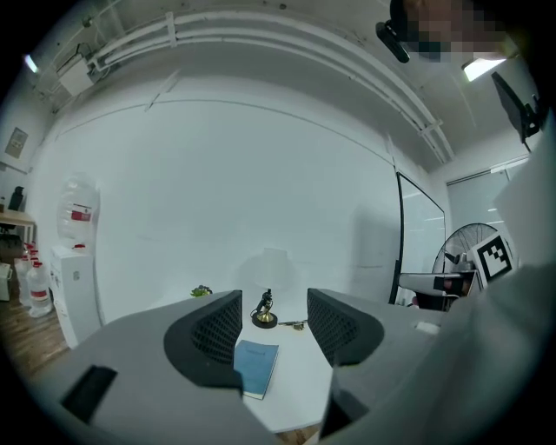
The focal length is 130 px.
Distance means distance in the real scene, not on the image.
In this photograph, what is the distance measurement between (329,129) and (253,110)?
2.342 ft

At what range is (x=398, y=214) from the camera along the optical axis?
111.8 cm

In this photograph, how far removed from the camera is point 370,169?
109.3 cm

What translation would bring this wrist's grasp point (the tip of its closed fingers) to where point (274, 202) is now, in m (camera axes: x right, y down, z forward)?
(-0.032, -0.171, 0.701)

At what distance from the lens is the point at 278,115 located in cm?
93.9

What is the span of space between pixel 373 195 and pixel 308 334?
3.899 ft

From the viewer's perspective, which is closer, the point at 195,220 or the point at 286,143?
the point at 195,220

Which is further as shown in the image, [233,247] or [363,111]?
[363,111]

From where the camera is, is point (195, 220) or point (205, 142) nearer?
point (195, 220)

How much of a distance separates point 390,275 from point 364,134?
5.019 ft

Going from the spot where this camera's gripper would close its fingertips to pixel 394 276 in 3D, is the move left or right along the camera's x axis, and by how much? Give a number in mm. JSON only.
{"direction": "right", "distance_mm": 715}

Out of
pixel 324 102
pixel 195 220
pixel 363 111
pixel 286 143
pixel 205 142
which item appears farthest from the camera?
pixel 363 111

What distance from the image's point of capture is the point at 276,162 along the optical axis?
860 millimetres

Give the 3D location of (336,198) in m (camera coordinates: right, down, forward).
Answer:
(0.434, -0.174, 0.928)

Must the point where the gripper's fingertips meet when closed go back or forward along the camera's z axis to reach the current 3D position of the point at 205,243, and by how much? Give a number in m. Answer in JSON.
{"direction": "forward", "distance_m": 0.566}

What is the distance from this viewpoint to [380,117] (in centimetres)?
143.0

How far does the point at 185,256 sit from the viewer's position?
0.636 metres

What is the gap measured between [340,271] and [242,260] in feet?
2.210

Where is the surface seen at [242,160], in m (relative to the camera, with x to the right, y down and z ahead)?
(-0.238, -0.408, 0.805)

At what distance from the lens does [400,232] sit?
108.6 centimetres

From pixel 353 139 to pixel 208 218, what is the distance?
1.471m

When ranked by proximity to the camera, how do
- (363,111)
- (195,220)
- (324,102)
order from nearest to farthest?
(195,220) < (324,102) < (363,111)

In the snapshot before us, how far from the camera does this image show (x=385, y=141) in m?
1.291

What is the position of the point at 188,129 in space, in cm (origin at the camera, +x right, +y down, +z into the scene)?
(-67.8, -68.9, 74.5)

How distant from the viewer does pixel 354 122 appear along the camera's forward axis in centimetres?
117.6

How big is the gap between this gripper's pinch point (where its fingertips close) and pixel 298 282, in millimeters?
739

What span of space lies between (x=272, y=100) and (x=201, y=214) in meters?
1.168
